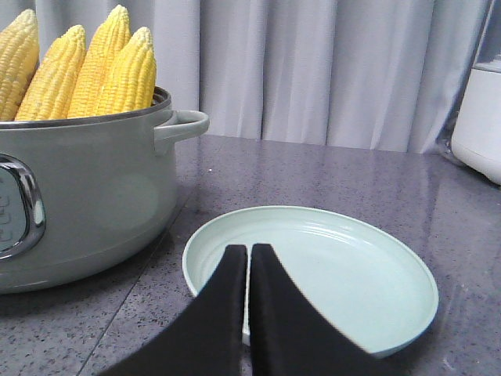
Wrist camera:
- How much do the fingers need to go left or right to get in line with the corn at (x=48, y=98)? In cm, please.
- Left 19.2 cm.
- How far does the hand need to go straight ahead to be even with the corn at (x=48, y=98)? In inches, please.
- 11.0 in.
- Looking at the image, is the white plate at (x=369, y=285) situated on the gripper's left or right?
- Right.
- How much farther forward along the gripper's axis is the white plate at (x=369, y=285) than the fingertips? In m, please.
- 0.164 m.
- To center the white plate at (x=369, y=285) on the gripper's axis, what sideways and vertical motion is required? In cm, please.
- Right 10.0 cm, down 12.8 cm.
